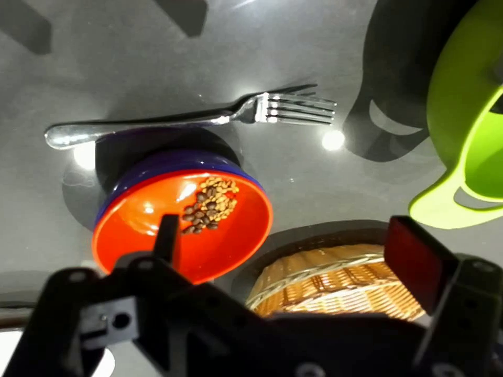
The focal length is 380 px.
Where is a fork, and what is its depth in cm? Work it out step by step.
Position in the image: (172, 124)
Edge pixels: (45, 132), (335, 104)
Size in pixels = √((335 - 45)² + (132 - 104)²) = 291 px
True size ≈ 21.7 cm
Distance from the camera = focal length · true size / size in pixels = 380 · 21.7 / 291 = 28.3 cm
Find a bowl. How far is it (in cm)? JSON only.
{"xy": [218, 243], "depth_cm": 34.4}
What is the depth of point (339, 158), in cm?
34.5
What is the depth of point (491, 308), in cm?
9.1
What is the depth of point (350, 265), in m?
0.382
